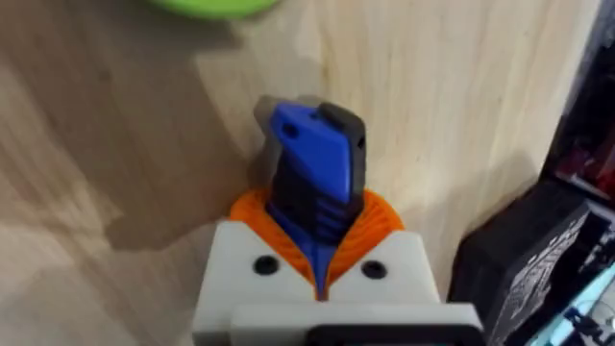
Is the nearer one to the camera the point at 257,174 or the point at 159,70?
the point at 159,70

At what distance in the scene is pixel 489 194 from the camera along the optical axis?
0.38m

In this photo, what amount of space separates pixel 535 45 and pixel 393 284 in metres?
0.27

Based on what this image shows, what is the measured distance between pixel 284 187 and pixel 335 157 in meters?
0.03

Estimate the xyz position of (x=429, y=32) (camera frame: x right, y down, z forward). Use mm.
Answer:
(69, -81, 208)

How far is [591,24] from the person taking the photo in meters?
0.33

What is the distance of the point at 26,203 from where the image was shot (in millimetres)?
129

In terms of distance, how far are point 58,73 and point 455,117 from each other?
0.25m

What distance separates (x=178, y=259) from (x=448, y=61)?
204 mm

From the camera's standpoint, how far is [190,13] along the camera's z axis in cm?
11.7

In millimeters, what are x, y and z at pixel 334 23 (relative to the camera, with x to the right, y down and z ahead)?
(11, -69, 167)

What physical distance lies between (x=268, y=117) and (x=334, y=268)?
0.261ft

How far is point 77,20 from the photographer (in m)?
0.11

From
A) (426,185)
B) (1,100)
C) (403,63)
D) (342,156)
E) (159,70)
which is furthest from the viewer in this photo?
(426,185)

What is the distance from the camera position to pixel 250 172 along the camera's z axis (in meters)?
0.18

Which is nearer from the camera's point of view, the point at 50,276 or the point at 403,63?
the point at 50,276

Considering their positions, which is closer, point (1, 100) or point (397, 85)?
point (1, 100)

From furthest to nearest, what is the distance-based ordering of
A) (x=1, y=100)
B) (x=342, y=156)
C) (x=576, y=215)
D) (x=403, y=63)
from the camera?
(x=576, y=215) > (x=403, y=63) > (x=342, y=156) > (x=1, y=100)

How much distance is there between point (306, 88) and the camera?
176mm

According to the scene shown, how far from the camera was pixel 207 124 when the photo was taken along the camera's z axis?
155 millimetres

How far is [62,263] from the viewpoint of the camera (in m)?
0.15

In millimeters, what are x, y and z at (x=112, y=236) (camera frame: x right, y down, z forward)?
(-88, 30, 155)

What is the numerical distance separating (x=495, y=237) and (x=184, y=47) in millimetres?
378
